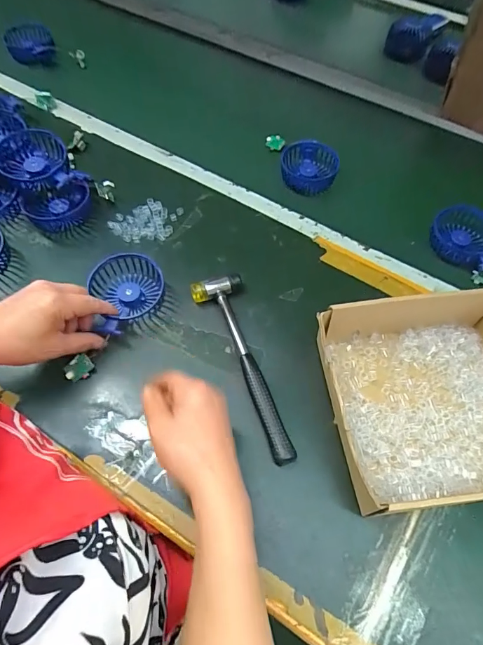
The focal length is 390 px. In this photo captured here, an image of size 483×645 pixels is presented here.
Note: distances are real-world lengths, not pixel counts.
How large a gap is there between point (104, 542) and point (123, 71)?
983mm

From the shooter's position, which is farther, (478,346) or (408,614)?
(478,346)

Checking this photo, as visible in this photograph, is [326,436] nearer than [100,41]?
Yes

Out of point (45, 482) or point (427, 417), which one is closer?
point (45, 482)

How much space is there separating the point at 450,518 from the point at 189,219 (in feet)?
1.553

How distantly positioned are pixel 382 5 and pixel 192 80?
473 millimetres

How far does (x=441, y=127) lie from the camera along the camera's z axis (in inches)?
27.72

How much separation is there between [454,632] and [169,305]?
1.438 feet

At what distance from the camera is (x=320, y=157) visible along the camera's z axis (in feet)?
2.125

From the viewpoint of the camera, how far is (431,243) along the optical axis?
21.95 inches

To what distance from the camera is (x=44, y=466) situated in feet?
0.986

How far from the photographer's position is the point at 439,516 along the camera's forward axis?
1.209ft

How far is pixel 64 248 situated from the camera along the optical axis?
0.540 metres

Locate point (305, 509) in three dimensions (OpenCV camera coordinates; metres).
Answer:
(0.064, 0.187, 0.374)

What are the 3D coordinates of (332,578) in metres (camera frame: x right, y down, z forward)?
(0.084, 0.239, 0.343)

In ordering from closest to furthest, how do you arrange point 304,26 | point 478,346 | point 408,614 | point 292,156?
point 408,614 → point 478,346 → point 292,156 → point 304,26

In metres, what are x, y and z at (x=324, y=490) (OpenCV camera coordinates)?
(0.084, 0.172, 0.382)

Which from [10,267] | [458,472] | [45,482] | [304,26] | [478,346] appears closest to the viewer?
[45,482]

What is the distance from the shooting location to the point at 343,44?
38.69 inches

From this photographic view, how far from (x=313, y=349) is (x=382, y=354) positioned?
0.262ft

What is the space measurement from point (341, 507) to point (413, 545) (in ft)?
0.246

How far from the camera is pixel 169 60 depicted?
2.932 feet

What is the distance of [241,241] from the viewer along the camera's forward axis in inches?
21.25
